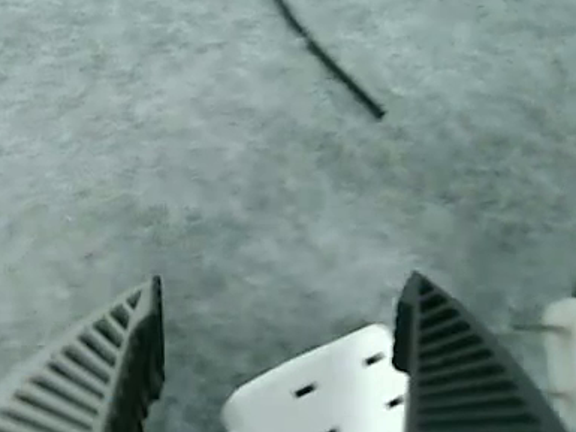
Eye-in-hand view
distance camera the white two-slot outlet socket at column 311, row 417
(Unit: meters) Leave out the unit.
Answer: 0.176
Depth reading at pixel column 422, row 121? (Unit: meters) Leave out the unit.
Answer: 0.275
please estimate depth for pixel column 512, row 381
(Unit: meters) Leave out the unit.
Answer: 0.101
How far off is pixel column 472, row 422 from the white two-slot outlet socket at column 311, row 417? (Unit: meters) Leave out the unit.
Answer: 0.088
